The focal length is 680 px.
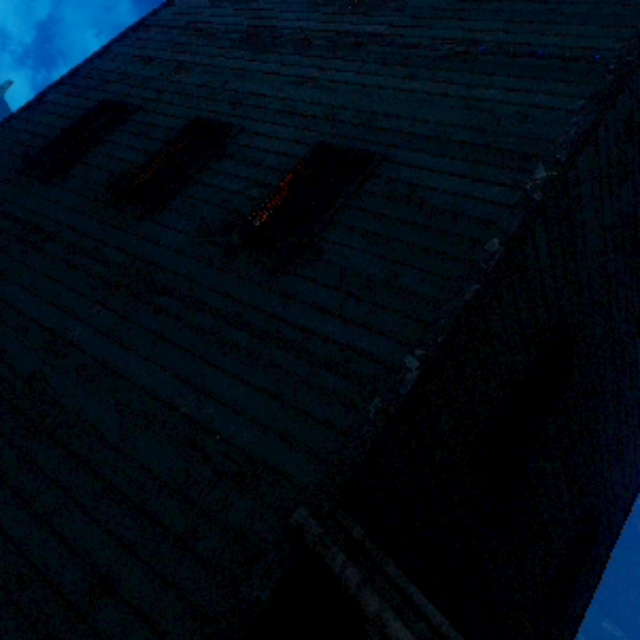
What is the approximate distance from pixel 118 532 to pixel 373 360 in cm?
200

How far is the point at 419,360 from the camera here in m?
4.69

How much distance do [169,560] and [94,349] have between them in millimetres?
2157

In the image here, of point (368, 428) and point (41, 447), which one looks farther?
point (41, 447)

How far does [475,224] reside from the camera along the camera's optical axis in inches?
211

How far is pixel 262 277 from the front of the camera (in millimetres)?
5807

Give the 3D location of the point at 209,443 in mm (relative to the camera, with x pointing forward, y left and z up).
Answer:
(4920, 752, -828)

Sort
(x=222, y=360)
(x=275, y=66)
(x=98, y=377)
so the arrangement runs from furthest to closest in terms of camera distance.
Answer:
(x=275, y=66)
(x=98, y=377)
(x=222, y=360)

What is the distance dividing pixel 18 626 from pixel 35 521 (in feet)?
2.23

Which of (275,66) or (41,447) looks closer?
(41,447)

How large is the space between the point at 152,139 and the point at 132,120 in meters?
0.71

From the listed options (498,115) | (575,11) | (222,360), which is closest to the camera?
(222,360)

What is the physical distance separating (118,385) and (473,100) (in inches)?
164

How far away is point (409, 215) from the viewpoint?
18.6ft

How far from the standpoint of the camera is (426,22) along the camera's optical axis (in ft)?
25.4

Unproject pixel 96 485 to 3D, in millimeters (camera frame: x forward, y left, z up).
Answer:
(5024, 1539, -1123)

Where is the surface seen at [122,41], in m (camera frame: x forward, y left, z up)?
(10.51, 3.14, 4.45)

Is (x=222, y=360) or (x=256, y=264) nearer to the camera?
(x=222, y=360)

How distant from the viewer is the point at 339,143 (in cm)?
671

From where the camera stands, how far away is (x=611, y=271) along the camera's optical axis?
7.28m

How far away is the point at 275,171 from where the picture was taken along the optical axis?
6.78 meters

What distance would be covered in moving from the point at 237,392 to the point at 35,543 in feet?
5.33

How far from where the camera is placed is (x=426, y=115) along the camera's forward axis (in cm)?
650
